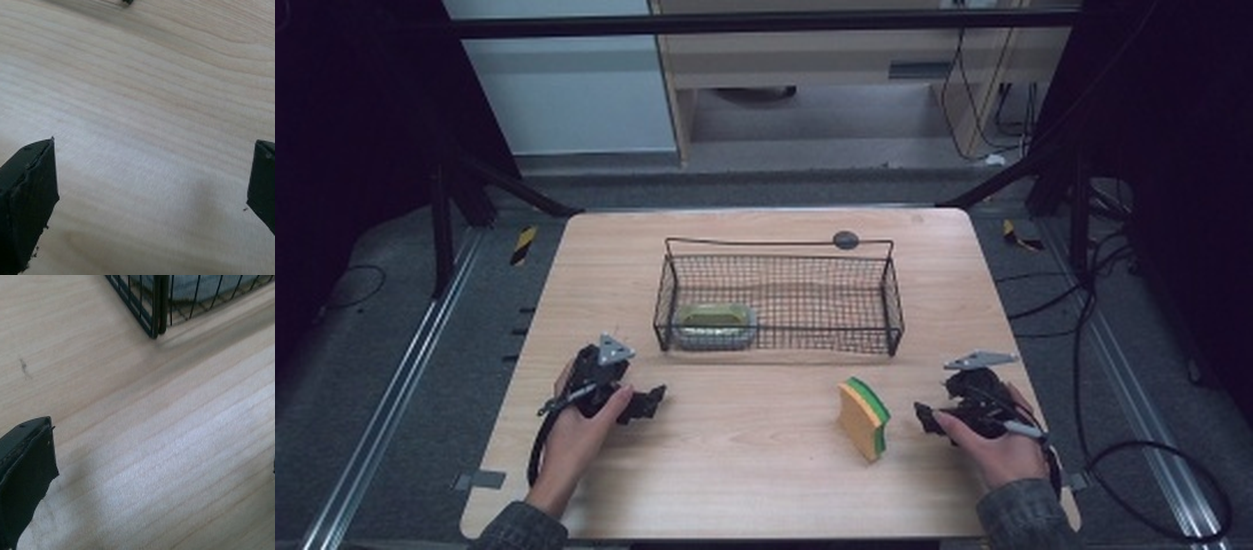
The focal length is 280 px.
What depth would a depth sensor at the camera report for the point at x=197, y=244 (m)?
0.12 meters
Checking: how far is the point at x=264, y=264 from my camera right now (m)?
0.12 meters
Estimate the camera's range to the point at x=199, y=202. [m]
0.13 meters
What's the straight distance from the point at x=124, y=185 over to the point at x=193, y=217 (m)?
0.03 meters
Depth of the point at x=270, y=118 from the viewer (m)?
0.14 meters
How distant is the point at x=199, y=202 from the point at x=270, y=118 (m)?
0.06 meters
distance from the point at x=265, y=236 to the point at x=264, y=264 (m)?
0.01 meters
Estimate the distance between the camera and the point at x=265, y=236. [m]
0.12 meters
